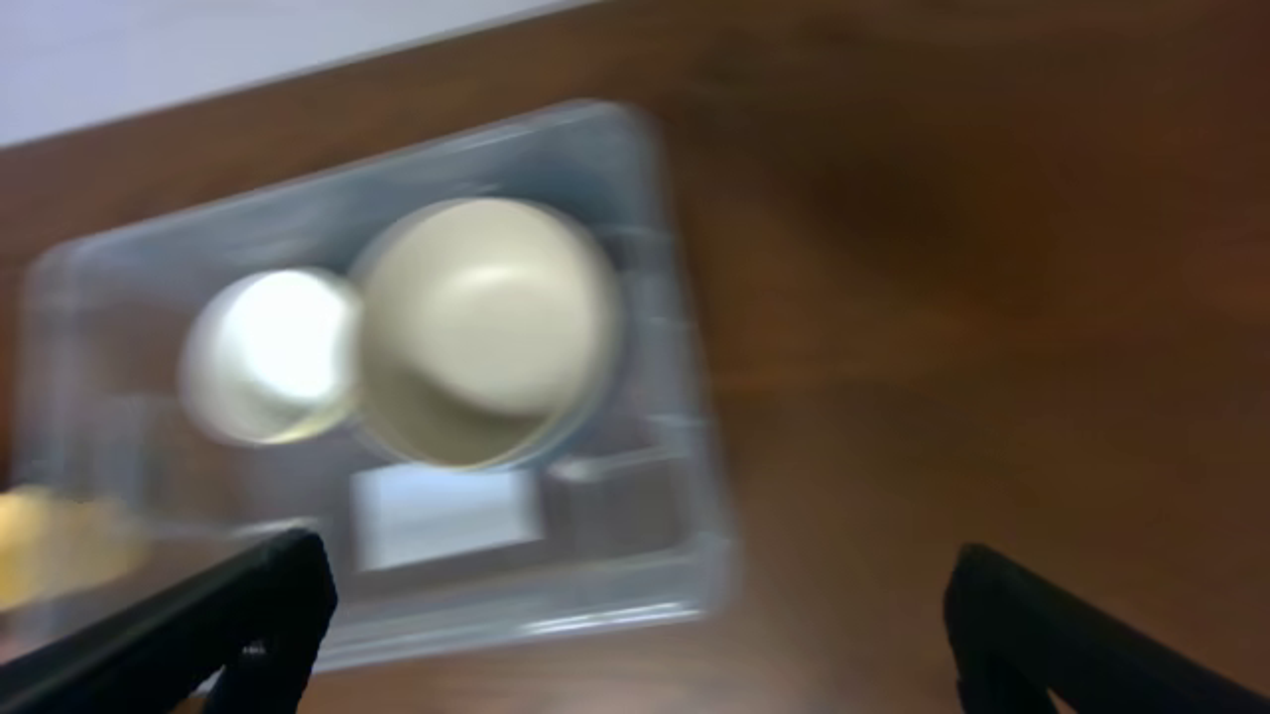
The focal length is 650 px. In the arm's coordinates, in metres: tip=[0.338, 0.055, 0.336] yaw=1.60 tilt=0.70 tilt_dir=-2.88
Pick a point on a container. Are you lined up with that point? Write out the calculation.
Container: pixel (570, 544)
Where the gripper would land, going straight down: (730, 533)
Gap right in the image ≈ -0.109 m
Gap up in the image ≈ -0.009 m
Image right, in the arm's axes = (cos(yaw), sin(yaw)) = (cos(1.60), sin(1.60)) = (-0.029, 1.000)
Image up, in the arm's axes = (-sin(yaw), cos(yaw)) = (-1.000, -0.029)
Move = gap right × image right + gap up × image up = -0.109 × (-0.029, 1.000) + (-0.009) × (-1.000, -0.029) = (0.012, -0.109) m
Target = tip + move = (0.338, 0.055) + (0.012, -0.109) = (0.350, -0.054) m
Distance to move = √(0.012² + (-0.109)²) = 0.110 m
Lined up (within 0.02 m)? 0.110 ≥ 0.02, so no
